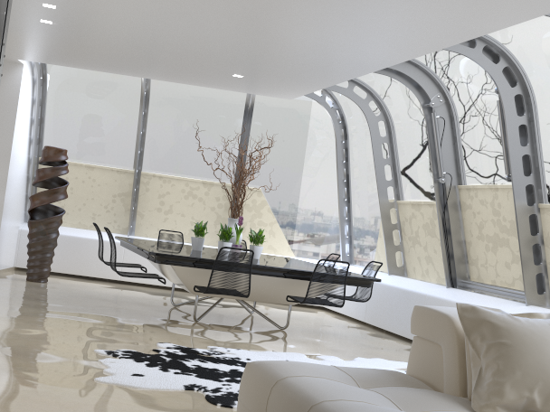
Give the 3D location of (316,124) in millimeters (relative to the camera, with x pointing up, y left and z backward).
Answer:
(1243, -626, -12187)

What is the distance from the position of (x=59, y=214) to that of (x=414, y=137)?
4.79 meters

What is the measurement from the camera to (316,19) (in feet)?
21.7

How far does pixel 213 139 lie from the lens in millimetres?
12219

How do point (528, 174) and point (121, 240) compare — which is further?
point (121, 240)

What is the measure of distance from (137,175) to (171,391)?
7.34m

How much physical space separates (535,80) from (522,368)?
15.6 feet

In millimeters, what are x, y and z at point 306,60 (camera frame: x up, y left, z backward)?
(1498, -323, -8290)

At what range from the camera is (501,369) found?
3.55 m

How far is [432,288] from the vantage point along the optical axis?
9471mm

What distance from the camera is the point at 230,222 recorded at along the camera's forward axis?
961 centimetres

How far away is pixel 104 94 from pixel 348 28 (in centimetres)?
610

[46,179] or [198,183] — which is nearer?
[46,179]

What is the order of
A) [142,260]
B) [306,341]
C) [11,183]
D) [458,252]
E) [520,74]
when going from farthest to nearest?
[142,260]
[11,183]
[458,252]
[306,341]
[520,74]

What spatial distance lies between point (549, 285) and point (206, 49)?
4227 mm

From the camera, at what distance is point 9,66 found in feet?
36.0

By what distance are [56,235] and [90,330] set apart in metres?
3.76

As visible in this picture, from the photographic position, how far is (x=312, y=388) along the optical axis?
349cm

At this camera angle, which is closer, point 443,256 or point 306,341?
point 306,341

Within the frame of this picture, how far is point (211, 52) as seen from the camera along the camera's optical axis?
8531mm

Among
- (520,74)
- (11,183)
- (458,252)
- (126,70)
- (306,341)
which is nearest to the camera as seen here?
(520,74)

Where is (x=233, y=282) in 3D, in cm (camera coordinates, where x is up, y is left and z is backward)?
(-73, 39, -767)

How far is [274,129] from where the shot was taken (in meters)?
12.2
